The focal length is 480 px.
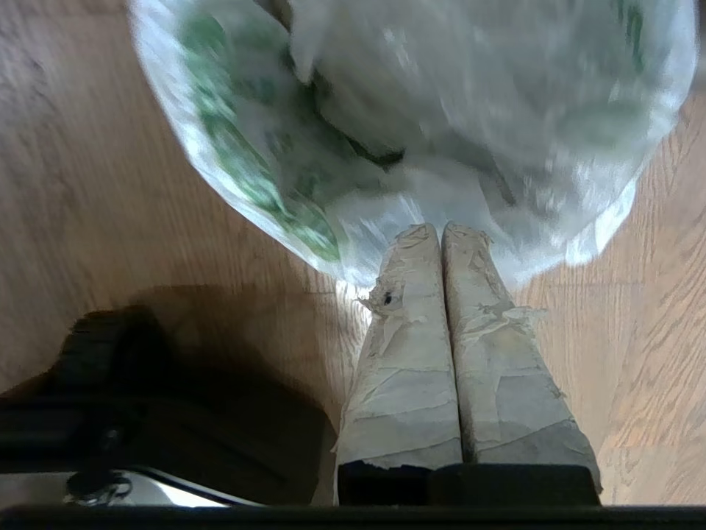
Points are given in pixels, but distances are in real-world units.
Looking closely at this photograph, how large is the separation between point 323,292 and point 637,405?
490 mm

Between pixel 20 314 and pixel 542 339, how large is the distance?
0.660m

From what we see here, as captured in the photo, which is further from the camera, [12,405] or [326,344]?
[326,344]

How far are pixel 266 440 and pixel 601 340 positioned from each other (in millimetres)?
439

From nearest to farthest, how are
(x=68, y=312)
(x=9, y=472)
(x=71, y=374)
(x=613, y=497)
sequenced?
1. (x=9, y=472)
2. (x=71, y=374)
3. (x=68, y=312)
4. (x=613, y=497)

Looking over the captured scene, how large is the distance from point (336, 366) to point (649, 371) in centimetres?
43.5

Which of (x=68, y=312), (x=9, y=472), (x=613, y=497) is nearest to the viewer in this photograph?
(x=9, y=472)

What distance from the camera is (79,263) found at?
1.897 ft

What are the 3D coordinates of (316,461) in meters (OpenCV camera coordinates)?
(-0.041, 0.227, 0.551)

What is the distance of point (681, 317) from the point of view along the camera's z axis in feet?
1.890

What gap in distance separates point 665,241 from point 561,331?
0.165 meters

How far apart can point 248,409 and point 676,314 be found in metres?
0.550

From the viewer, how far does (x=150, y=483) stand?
376mm

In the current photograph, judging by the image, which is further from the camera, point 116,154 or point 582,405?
point 582,405

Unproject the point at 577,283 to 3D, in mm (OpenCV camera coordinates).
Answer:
(276, 23, 559)

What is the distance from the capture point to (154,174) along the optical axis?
52.0 centimetres

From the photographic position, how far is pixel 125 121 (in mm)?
495

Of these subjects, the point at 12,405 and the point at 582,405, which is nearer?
the point at 12,405

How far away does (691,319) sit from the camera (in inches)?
22.71

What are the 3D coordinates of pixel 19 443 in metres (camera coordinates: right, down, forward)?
(-0.259, 0.140, 0.393)

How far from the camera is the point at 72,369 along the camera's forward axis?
0.489m

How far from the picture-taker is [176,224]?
1.791ft

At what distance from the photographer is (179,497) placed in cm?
37.9
